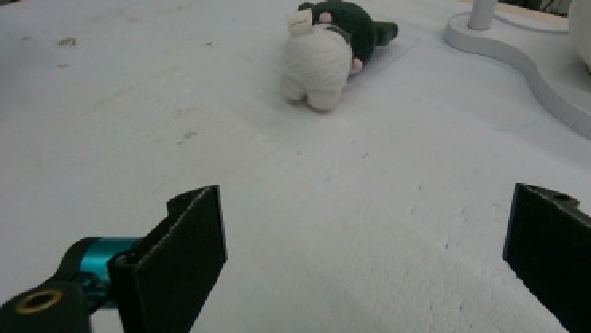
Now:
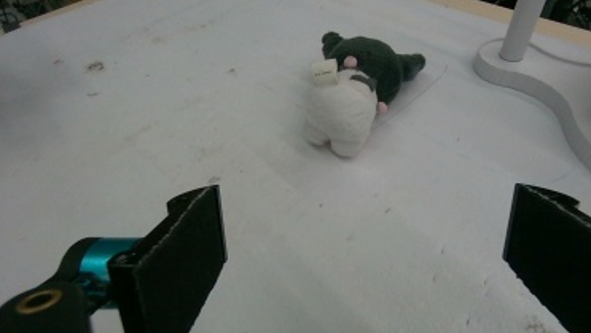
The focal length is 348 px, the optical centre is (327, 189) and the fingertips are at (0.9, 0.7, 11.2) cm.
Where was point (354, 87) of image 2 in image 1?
[330, 36]
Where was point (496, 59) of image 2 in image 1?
[465, 29]
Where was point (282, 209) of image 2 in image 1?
[260, 157]
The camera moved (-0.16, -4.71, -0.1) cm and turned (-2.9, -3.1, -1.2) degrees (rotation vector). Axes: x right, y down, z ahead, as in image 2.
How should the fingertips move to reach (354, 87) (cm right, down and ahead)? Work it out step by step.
Match in image 1: (330, 36)
Lens distortion: small
Corrected for the turn = (330, 36) rotated by (2.9, 3.1, 1.2) degrees = (353, 14)
Shift in y = 14 - 87 = -73 px
Pixels from centre = 14 - 189 = -175 px
Depth = (focal length * move down - pixels from centre * move ahead) / shift = (348 * (-4.71) - (-175) * (-0.1)) / (-73) = (-1639.08 - 17.5) / (-73) = -1656.58 / (-73) = 22.7 cm
Right of the camera = (x - centre x) * depth / focal length = (354 - 327) * 22.7 / 348 = 1.8 cm
Down from the camera = (y - centre y) * depth / focal length = (87 - 189) * 22.7 / 348 = -6.7 cm
Offset = (right, down, depth) - fingertips = (1.8, -6.7, 22.7) - (0.9, 0.7, 11.2) = (0.9, -7.4, 11.5) cm
Between the fingers? no
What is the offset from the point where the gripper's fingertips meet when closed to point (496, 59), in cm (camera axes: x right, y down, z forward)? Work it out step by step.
Match in image 1: (465, 29)
Lens distortion: small
Corrected for the turn = (465, 29) rotated by (2.9, 3.1, 1.2) degrees = (495, 6)
Shift in y = 6 - 59 = -53 px
Pixels from centre = 6 - 189 = -183 px
Depth = (focal length * move down - pixels from centre * move ahead) / shift = (348 * (-4.71) - (-183) * (-0.1)) / (-53) = (-1639.08 - 18.3) / (-53) = -1657.38 / (-53) = 31.3 cm
Right of the camera = (x - centre x) * depth / focal length = (496 - 327) * 31.3 / 348 = 15.2 cm
Down from the camera = (y - centre y) * depth / focal length = (59 - 189) * 31.3 / 348 = -11.7 cm
Offset = (right, down, depth) - fingertips = (15.2, -11.7, 31.3) - (0.9, 0.7, 11.2) = (14.3, -12.4, 20.1) cm
Between the fingers? no
